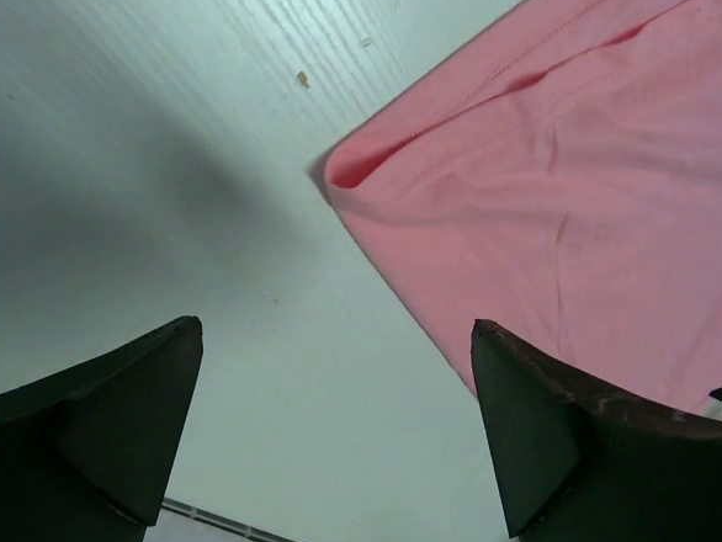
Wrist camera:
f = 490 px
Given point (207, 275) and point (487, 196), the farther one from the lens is point (487, 196).
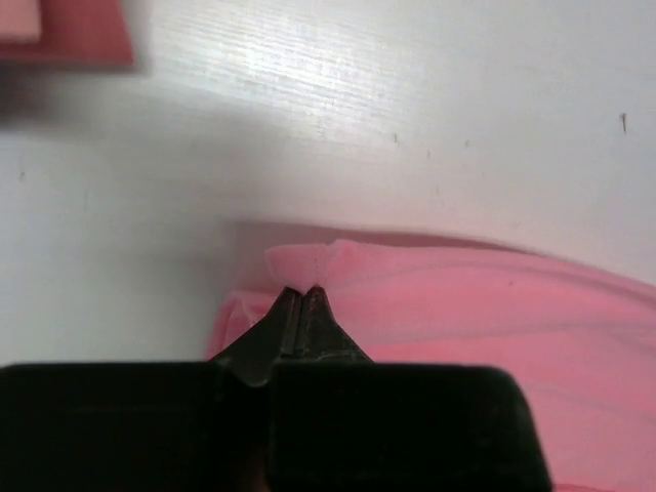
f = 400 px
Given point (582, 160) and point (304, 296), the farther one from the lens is point (582, 160).
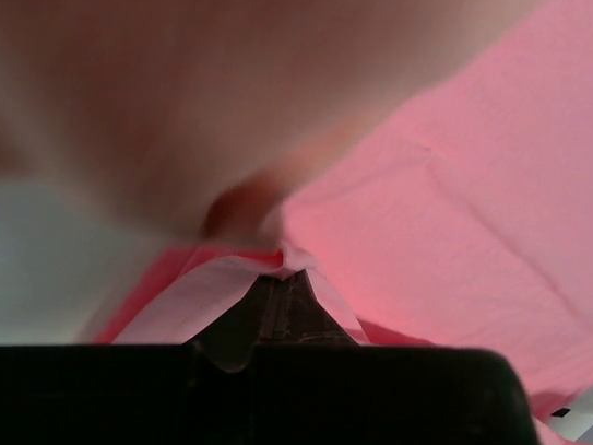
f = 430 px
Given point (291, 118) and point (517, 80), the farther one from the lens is point (517, 80).
